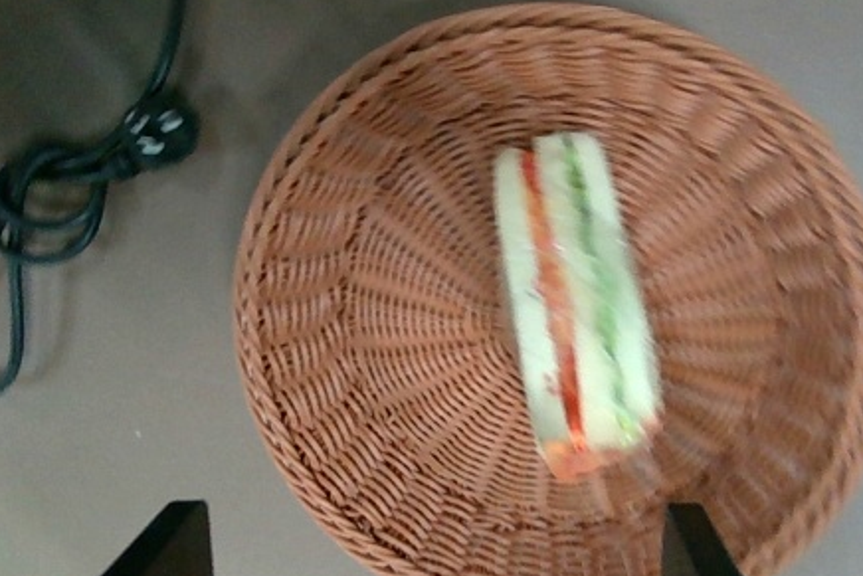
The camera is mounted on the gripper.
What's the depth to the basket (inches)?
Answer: Approx. 15.7 inches.
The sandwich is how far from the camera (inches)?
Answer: Approx. 11.5 inches.
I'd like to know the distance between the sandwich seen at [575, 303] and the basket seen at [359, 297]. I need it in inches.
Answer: Approx. 5.8 inches.
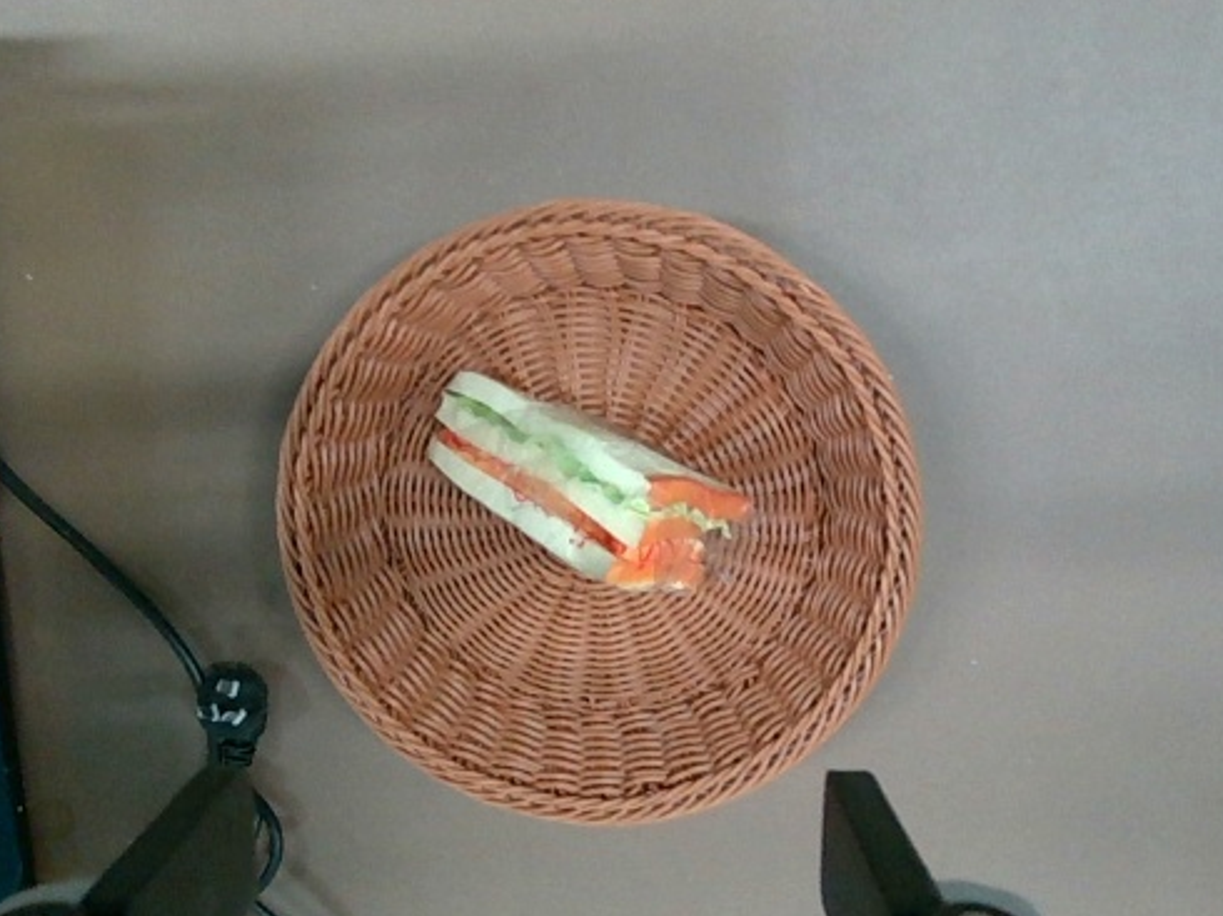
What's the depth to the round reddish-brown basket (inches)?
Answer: Approx. 18.2 inches.
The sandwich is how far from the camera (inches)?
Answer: Approx. 15.1 inches.
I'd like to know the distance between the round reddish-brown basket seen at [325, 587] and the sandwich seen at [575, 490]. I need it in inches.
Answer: Approx. 6.1 inches.
